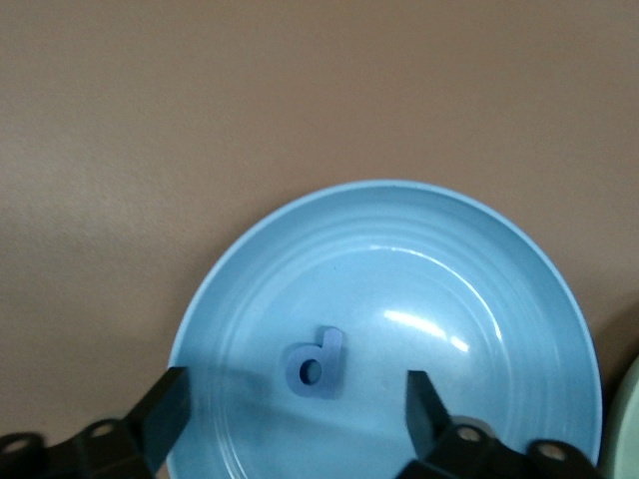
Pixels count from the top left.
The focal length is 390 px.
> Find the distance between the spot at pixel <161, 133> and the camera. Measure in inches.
The camera's distance to the spot at pixel <161, 133> comes out to 7.7 inches.
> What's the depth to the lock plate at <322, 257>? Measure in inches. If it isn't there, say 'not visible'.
not visible
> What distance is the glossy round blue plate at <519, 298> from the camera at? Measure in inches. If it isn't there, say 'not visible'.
The camera sees the glossy round blue plate at <519, 298> at a depth of 7.7 inches.
